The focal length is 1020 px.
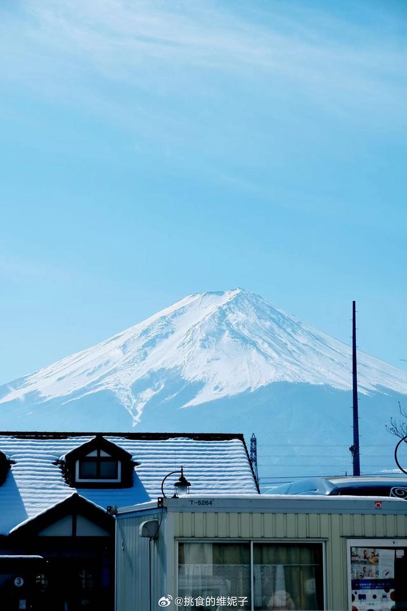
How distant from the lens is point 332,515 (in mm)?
15984

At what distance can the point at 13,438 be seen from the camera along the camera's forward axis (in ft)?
132

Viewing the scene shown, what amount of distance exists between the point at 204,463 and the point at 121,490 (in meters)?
3.71

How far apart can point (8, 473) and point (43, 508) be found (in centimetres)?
271

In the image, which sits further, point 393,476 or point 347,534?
point 393,476

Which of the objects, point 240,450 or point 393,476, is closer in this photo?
point 393,476

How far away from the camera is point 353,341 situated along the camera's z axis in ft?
226

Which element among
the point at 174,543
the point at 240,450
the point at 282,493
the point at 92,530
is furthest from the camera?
the point at 240,450

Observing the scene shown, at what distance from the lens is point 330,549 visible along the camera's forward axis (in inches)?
626

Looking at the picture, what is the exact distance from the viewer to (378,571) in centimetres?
1614

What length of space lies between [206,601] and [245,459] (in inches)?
996

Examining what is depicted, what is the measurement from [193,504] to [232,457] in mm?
25298

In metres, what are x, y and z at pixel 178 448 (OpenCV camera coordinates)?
(-1.01, 5.67, 40.66)

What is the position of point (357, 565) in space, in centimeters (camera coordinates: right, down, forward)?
(243, 409, 1611)

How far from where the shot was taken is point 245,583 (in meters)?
15.6

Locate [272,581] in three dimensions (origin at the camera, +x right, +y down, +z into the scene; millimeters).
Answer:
(1069, 4244, 15734)

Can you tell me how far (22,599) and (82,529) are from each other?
1190cm

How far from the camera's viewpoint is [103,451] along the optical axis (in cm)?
3866

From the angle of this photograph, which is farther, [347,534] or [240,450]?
[240,450]

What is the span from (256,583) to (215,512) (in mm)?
1258

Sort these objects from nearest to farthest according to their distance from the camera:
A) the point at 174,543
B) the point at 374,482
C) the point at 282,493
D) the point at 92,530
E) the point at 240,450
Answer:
1. the point at 174,543
2. the point at 374,482
3. the point at 282,493
4. the point at 92,530
5. the point at 240,450

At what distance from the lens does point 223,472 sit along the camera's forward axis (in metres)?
39.4

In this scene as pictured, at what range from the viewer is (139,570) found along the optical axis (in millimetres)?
17281
